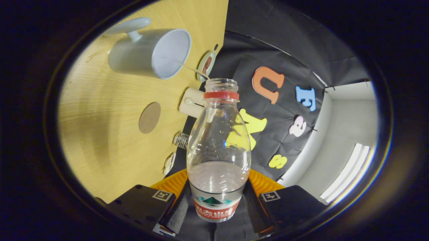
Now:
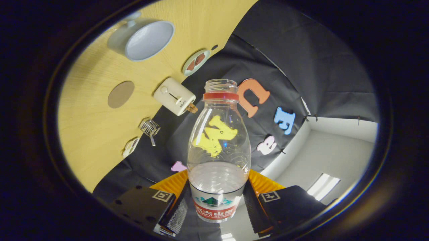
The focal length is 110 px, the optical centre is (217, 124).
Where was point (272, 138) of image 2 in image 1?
[300, 118]
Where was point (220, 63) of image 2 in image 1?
[227, 60]
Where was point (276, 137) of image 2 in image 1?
[304, 116]
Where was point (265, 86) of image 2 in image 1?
[277, 70]
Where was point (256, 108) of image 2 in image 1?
[276, 93]
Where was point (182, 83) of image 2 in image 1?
[200, 90]
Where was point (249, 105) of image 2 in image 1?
[269, 92]
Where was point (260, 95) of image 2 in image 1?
[276, 79]
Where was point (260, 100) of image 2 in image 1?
[277, 84]
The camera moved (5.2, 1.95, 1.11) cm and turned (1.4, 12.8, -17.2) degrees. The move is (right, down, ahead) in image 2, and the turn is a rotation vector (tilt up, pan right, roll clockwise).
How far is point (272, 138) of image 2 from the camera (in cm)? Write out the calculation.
Same point in image 1: (300, 118)
Lens distortion: too large to triangulate
Estimated depth ~ 110.0 cm
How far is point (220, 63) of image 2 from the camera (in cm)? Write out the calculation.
Same point in image 1: (227, 60)
Lens distortion: too large to triangulate
Estimated depth ~ 71.3 cm
